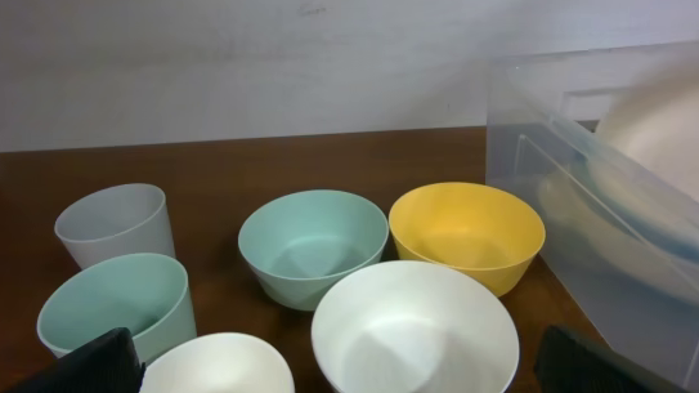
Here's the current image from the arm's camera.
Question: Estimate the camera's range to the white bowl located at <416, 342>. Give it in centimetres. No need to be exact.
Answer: 28

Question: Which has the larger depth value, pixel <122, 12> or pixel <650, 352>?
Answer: pixel <122, 12>

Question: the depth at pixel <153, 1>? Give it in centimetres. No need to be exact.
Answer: 53

